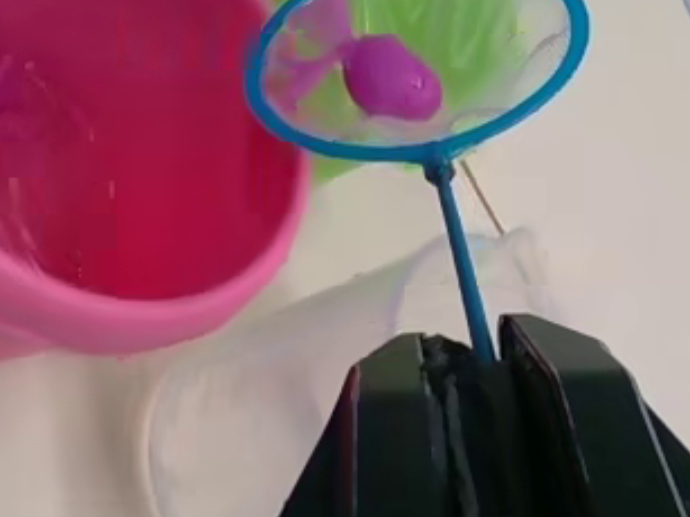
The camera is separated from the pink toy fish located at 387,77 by 7.7 in.
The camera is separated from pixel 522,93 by 7.2 in.
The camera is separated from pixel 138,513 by 9.8 in.
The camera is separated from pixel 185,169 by 9.4 in.
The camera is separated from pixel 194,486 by 9.8 in.
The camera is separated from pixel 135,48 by 9.3 in.
